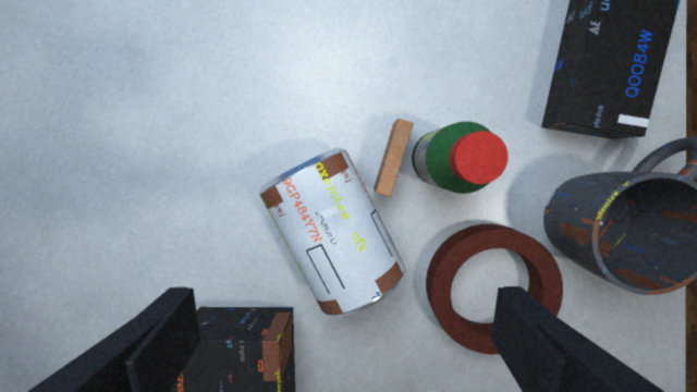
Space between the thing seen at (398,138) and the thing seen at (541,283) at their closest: 67 mm
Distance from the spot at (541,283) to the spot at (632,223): 96 mm
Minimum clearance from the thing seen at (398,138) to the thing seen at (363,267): 5 mm
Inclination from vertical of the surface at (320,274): 61°
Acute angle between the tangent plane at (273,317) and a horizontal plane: 90°
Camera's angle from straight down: 6°
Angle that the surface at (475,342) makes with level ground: 0°
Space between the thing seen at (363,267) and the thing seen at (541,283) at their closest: 30 mm
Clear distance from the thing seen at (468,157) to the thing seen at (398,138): 11 mm
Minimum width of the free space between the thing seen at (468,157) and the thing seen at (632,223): 73 mm
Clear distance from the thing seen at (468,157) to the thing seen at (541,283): 42 mm
